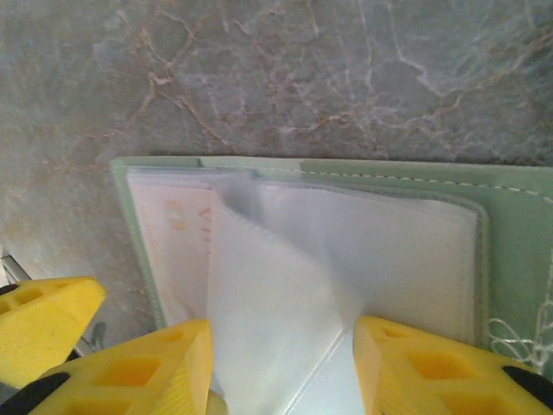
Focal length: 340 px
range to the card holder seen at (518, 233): 6.6 centimeters.
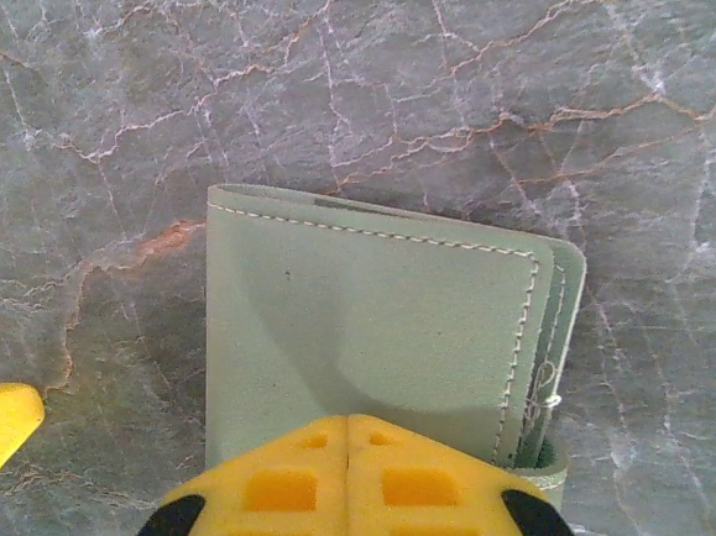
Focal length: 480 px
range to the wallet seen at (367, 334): 9.5 centimeters.
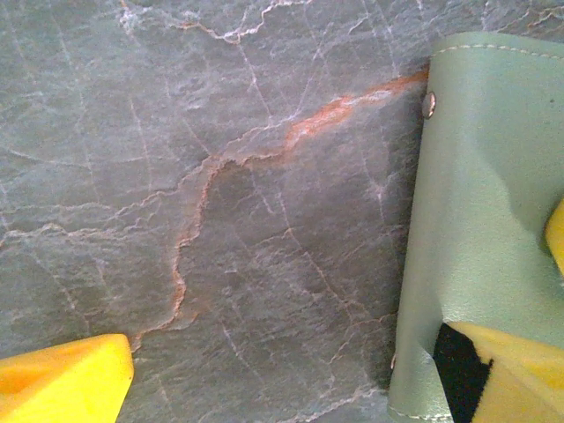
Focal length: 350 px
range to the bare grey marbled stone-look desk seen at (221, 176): 9.3 centimeters.
